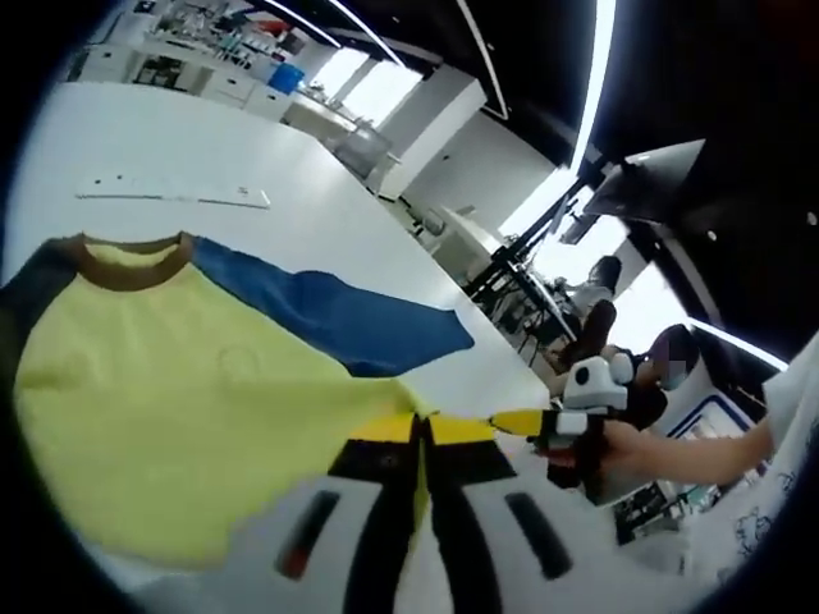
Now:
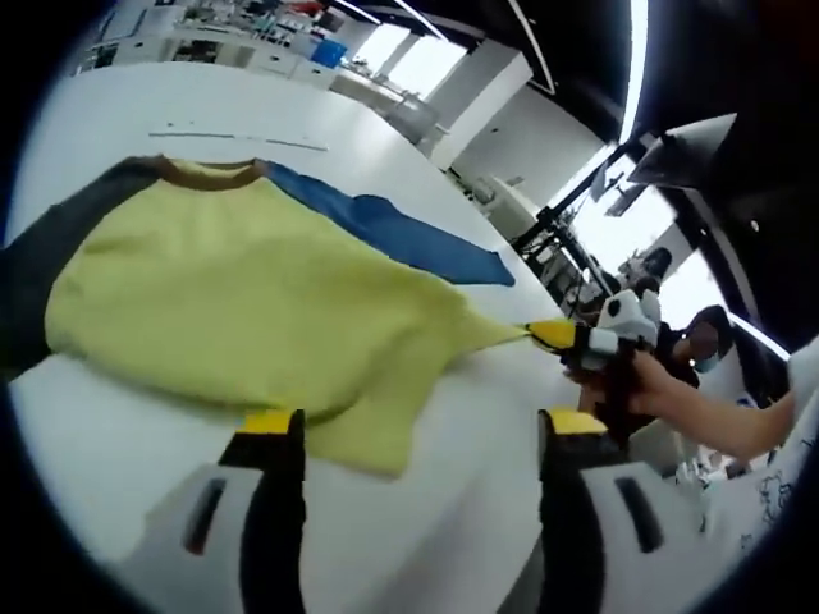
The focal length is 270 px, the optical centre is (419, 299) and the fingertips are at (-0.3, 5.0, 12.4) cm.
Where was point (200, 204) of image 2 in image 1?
[123, 308]
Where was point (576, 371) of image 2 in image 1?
[543, 449]
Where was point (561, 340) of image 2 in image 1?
[527, 430]
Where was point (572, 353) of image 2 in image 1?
[539, 437]
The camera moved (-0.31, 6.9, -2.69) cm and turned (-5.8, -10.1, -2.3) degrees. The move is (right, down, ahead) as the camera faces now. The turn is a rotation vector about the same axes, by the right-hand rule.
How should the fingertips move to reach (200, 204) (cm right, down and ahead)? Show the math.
Match in image 1: (123, 308)
Lens distortion: too large to triangulate
Depth by eye ≈ 16.0 cm
Right of the camera ≈ -18.5 cm
Down from the camera ≈ -8.0 cm
From the fingertips = (right, down, depth) - fingertips = (-18.5, -8.0, 16.0) - (-0.3, 5.0, 12.4) = (-18.2, -13.0, 3.6) cm
If I closed now, would that point be between the fingertips? no
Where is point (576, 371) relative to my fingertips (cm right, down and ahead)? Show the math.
Match in image 1: (543, 449)
Lens distortion: too large to triangulate
Depth by eye ≈ 25.7 cm
Right of the camera ≈ 17.5 cm
Down from the camera ≈ 8.1 cm
From the fingertips = (right, down, depth) - fingertips = (17.5, 8.1, 25.7) - (-0.3, 5.0, 12.4) = (17.8, 3.1, 13.3) cm
If I closed now, would that point be between the fingertips? no
